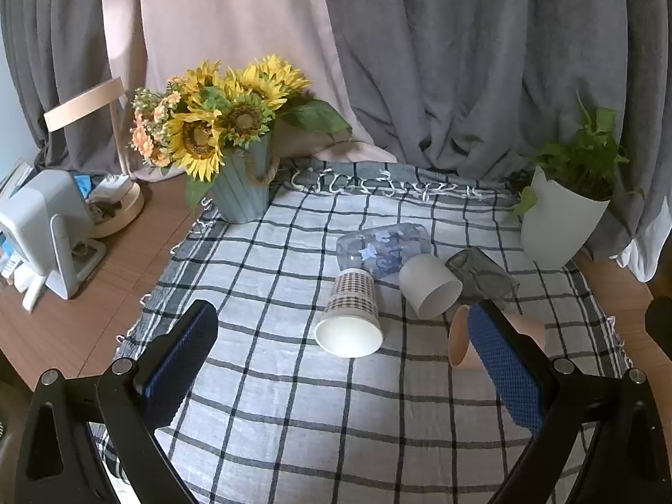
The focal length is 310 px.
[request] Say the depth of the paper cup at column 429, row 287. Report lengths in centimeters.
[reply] approximately 33.8 cm
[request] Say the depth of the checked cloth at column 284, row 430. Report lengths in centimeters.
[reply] approximately 25.5 cm
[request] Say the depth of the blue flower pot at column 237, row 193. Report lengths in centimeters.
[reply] approximately 47.2 cm
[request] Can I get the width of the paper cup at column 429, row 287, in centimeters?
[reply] approximately 6.1 cm
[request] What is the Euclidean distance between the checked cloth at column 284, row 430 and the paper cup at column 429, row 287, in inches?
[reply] approximately 9.0 in
